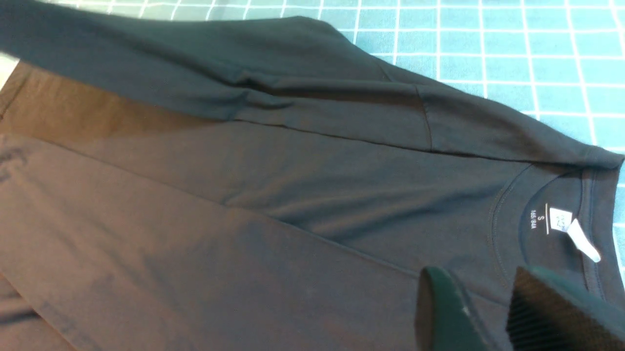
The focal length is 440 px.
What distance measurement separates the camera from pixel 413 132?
18.05 inches

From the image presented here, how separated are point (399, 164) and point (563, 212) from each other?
0.500 feet

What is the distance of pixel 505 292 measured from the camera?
14.56 inches

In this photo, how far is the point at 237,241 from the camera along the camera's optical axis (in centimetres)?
42.1

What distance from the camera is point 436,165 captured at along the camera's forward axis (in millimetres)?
437

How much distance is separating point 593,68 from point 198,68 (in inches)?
17.39

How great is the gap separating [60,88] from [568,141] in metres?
0.577

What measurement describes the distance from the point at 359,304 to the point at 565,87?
32.7 centimetres

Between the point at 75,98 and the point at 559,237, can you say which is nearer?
the point at 559,237

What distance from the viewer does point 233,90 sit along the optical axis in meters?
0.512

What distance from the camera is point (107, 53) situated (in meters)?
0.537

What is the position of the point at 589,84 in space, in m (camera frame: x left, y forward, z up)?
(-0.288, 0.477, 0.107)

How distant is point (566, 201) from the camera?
1.321 ft

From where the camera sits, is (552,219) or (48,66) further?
(48,66)

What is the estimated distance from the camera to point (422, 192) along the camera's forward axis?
1.387 ft

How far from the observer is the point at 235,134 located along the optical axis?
49.6cm

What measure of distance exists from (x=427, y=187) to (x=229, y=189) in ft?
0.650

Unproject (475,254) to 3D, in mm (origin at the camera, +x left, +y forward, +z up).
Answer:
(-135, 389, -62)

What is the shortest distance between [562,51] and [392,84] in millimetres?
199

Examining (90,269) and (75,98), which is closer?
(90,269)

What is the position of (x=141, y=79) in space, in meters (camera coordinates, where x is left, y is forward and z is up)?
(0.212, 0.525, 0.123)
